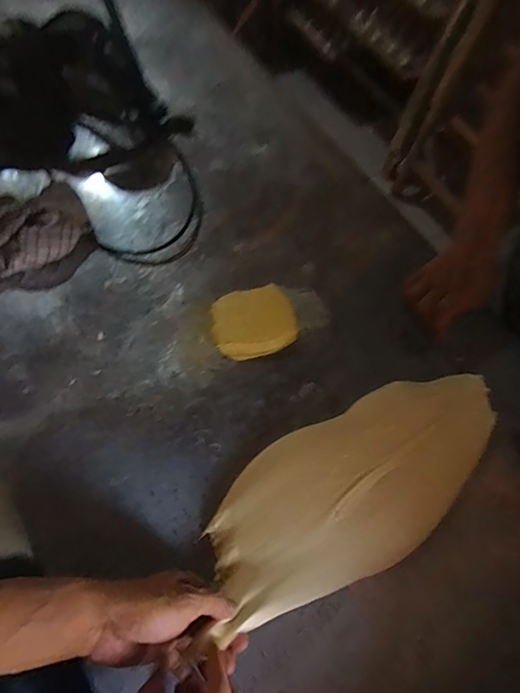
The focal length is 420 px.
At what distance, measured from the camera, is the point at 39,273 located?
0.564 meters

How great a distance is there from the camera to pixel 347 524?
0.435 meters

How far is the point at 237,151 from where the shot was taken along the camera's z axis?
2.188ft

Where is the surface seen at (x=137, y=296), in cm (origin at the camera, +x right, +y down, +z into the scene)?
(-16.3, -6.7, 55.8)

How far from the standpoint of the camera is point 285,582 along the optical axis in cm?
40.5

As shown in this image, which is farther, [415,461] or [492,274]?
[492,274]

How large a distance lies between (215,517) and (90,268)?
1.191ft

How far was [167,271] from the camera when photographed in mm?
577

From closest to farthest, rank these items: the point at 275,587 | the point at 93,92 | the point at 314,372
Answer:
the point at 275,587 < the point at 314,372 < the point at 93,92

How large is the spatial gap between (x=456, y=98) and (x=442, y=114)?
6.9 centimetres

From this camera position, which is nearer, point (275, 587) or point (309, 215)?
point (275, 587)

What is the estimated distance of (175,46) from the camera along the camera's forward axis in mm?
795

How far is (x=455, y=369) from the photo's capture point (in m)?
0.558

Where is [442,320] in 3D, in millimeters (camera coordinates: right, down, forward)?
(235, -34, 545)

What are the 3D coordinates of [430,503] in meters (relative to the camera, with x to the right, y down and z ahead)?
(0.185, 0.171, 0.460)

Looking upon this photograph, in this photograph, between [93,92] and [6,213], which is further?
[93,92]

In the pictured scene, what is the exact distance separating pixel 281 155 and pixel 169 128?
0.627 feet

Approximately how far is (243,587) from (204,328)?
0.965ft

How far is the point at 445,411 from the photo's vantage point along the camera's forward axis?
1.617ft

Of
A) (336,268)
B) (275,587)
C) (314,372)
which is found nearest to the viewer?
(275,587)

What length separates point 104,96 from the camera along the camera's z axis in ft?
2.244

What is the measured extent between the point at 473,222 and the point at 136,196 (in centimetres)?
48.1
